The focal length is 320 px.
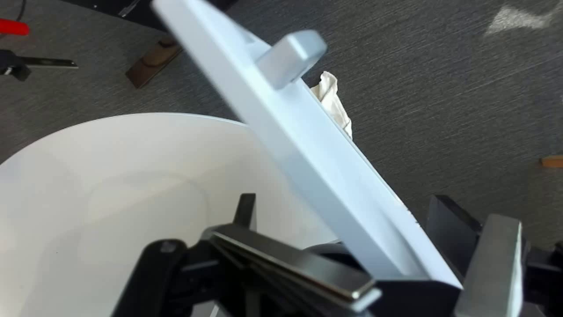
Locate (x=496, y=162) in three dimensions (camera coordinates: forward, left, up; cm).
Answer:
(118.9, -78.8, -0.6)

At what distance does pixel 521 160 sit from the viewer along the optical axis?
1.175 m

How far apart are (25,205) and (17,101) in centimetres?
112.9

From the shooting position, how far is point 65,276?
57.2 cm

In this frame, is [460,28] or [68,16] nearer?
[460,28]

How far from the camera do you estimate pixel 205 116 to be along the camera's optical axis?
18.42 inches

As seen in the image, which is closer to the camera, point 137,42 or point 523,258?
point 523,258

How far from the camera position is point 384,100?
1.172m

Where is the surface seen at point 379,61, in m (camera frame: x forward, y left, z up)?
(1.137, -0.342, 0.348)

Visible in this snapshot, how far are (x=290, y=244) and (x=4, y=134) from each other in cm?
156.9

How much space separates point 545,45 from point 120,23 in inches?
58.75

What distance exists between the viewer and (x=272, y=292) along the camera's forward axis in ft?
0.283

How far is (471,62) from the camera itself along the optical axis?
1106mm

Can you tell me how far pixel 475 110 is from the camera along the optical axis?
3.767 ft

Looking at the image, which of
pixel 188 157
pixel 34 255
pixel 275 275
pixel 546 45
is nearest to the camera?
pixel 275 275

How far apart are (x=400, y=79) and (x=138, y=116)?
37.26 inches

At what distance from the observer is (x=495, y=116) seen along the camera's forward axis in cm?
114.6
